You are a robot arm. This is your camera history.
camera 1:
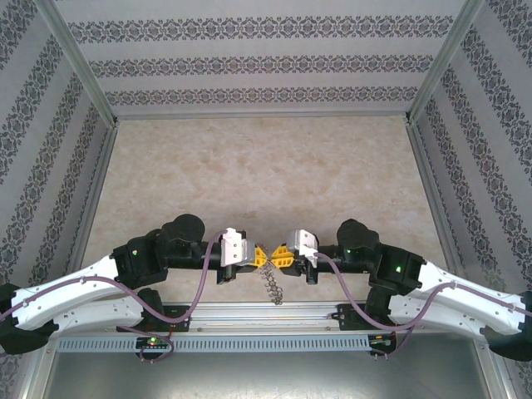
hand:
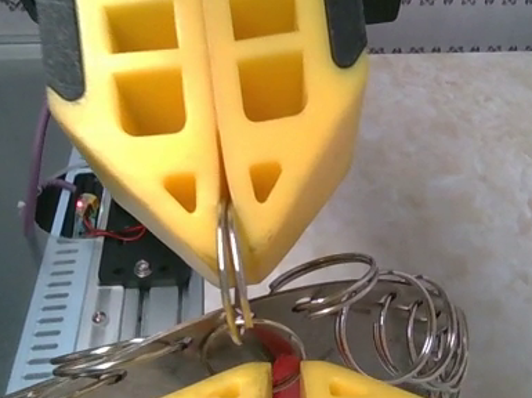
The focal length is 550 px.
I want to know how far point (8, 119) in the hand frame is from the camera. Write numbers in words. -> Five hundred seventy-eight millimetres
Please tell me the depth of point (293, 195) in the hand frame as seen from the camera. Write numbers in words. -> Eighty-four millimetres
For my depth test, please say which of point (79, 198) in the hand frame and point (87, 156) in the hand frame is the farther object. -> Point (79, 198) in the hand frame
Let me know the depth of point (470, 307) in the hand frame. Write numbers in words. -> Four hundred eighteen millimetres
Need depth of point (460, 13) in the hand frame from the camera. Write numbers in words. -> Seven hundred forty-one millimetres
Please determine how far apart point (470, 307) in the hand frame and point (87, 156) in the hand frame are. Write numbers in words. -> Three hundred ninety-one millimetres
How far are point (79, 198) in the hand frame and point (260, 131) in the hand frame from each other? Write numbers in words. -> Four hundred forty-eight millimetres
